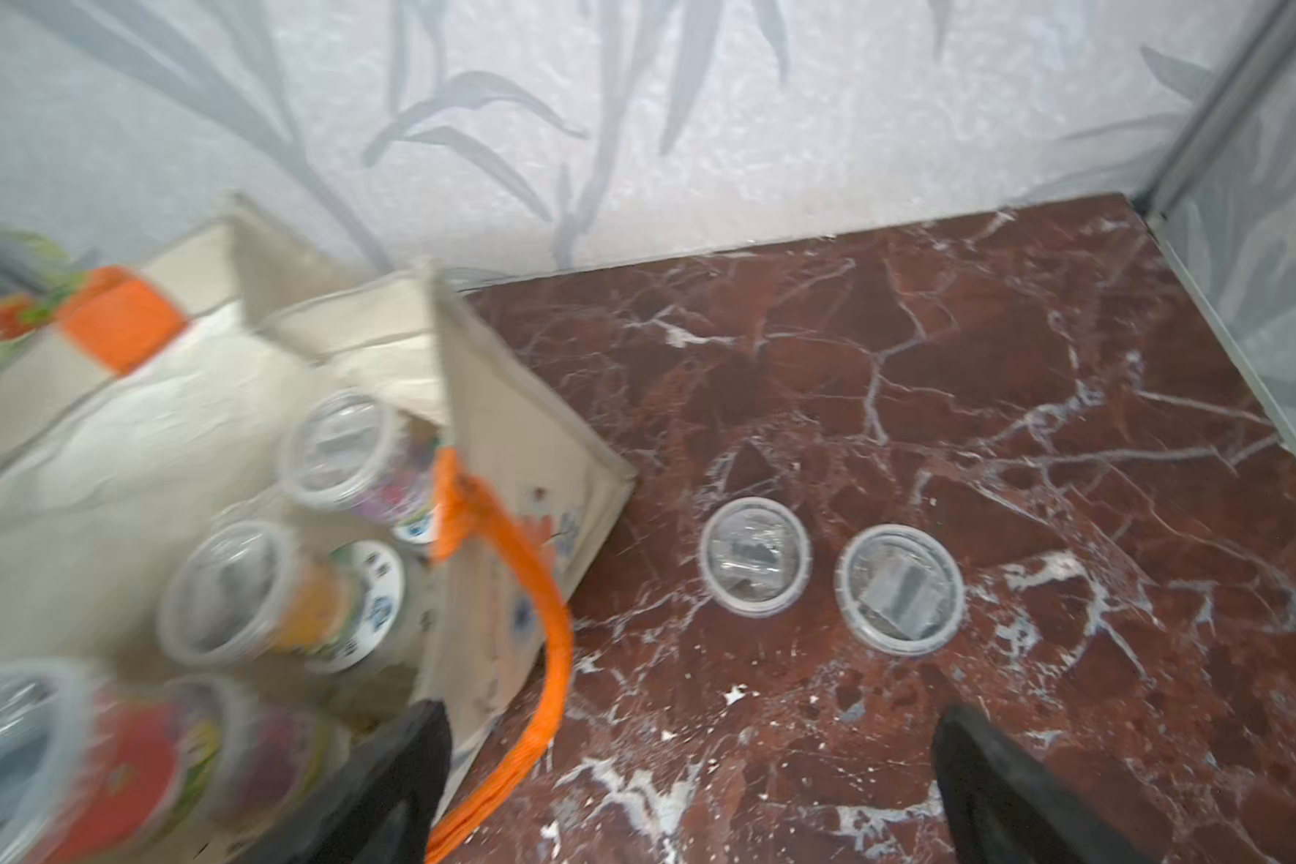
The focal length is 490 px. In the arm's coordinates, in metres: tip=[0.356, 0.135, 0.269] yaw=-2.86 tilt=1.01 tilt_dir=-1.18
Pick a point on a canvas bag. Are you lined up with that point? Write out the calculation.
Canvas bag: at (517, 470)
Going straight down, the gripper lands at: (758, 746)
Error right in the image ≈ -0.102 m
Error up in the image ≈ 0.107 m
Image right, in the arm's axes = (cos(yaw), sin(yaw)) = (cos(-2.86), sin(-2.86)) = (-0.961, -0.278)
Image up, in the arm's axes = (-sin(yaw), cos(yaw)) = (0.278, -0.961)
Move = error right * image right + error up * image up = -0.102 * (-0.961, -0.278) + 0.107 * (0.278, -0.961) = (0.128, -0.074) m
New position = tip + move = (0.356, 0.135) + (0.128, -0.074) = (0.484, 0.061) m
Length of the move = sqrt(0.128^2 + (-0.074)^2) = 0.148 m
Lined up (within 0.02 m)? 0.148 >= 0.02, so no
